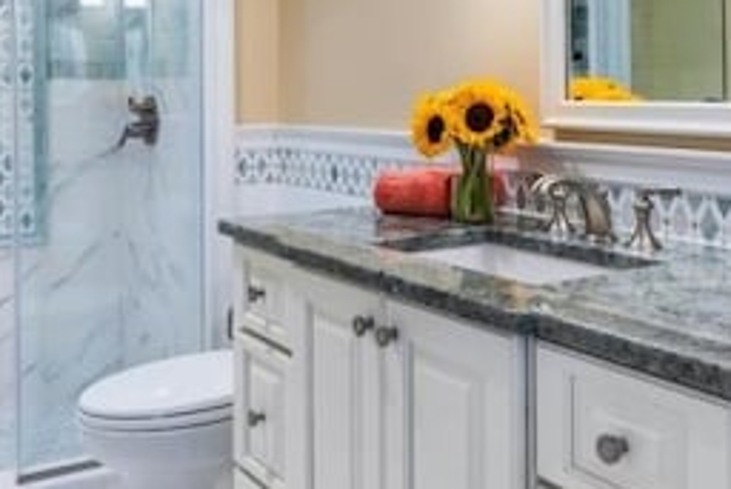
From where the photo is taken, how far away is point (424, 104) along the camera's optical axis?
6.82 feet

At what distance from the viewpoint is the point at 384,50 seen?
2.51m

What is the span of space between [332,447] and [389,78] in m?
1.14

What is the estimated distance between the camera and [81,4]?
9.94 feet

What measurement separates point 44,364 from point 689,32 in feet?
7.14

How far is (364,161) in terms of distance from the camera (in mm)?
2626

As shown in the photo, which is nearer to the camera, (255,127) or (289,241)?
(289,241)

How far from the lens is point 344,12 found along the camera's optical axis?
2671 mm

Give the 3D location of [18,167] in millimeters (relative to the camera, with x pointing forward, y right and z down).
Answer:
(3087, -1111, -259)

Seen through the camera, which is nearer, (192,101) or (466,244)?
(466,244)

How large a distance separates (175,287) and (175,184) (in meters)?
0.33

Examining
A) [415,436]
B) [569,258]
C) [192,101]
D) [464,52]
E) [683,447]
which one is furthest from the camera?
[192,101]

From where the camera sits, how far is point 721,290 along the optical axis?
134 centimetres

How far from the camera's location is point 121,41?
10.00ft

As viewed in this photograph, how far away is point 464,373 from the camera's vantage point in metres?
1.37

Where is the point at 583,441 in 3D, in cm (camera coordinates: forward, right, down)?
(120, 27, 23)

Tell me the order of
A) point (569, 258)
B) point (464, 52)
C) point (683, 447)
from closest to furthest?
point (683, 447) < point (569, 258) < point (464, 52)

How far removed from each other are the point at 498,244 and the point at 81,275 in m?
1.61

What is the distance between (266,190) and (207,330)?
0.47m

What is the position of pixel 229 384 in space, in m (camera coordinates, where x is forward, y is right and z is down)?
(2.41, -0.33, 0.33)

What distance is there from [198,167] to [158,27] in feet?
1.57

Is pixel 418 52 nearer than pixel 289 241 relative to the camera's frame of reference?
No

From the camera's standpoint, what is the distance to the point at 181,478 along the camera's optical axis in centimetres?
231
